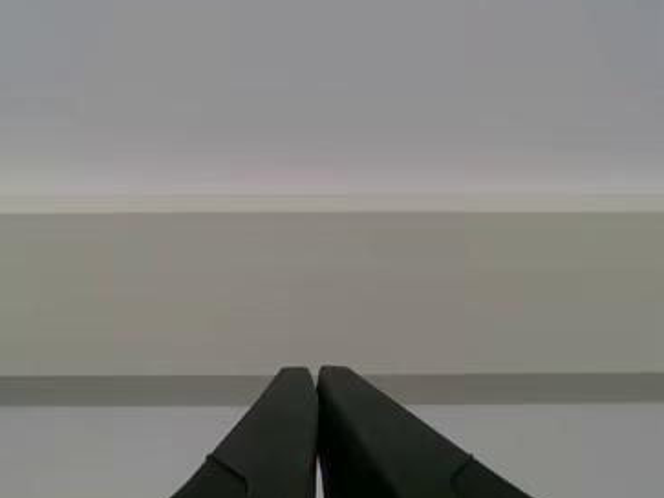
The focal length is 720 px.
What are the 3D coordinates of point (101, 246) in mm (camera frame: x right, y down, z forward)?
(-151, -2, 458)

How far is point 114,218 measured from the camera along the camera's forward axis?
0.45 m

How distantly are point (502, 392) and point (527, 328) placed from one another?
0.06m

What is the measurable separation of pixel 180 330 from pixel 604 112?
317 millimetres

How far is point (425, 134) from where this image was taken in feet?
1.60

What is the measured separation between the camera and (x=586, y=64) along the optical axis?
491 millimetres

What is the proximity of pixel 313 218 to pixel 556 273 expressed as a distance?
17.0cm

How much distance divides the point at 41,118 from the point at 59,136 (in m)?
0.02

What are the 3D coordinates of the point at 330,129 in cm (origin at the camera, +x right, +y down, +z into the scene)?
(-0.2, -7.8, 47.8)

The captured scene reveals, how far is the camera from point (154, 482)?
527 millimetres

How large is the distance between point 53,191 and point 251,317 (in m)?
0.16

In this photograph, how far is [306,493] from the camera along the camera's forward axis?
6.6cm

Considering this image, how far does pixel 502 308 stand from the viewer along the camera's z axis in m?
0.51

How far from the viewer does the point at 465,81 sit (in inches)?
19.02

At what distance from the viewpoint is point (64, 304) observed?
0.47 metres

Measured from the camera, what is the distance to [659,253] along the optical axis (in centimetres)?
50.9

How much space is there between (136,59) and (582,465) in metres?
0.44

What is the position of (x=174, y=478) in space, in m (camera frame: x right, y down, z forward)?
(-0.119, 0.175, 0.529)
